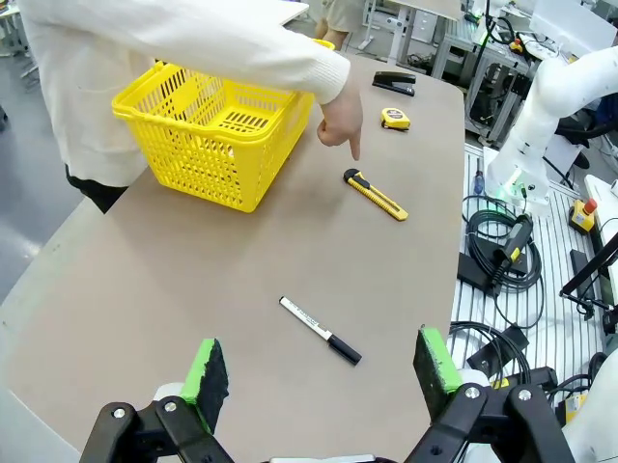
Weighing the surface at (277, 445) against the surface at (42, 258) for camera distance, the nearer is the surface at (277, 445).
Relative to the camera, the surface at (214, 376) sits at a depth of 12.1 cm.
Relative to the camera, the surface at (368, 250) sits at a depth of 55.2 cm.
The camera is separated from the surface at (492, 69) by 228.9 cm.
Measured from the camera, the surface at (17, 245) sits behind the surface at (105, 95) by 98.2 cm.
The actual distance between the surface at (105, 95) and the surface at (492, 69) is close to 276.7 cm.
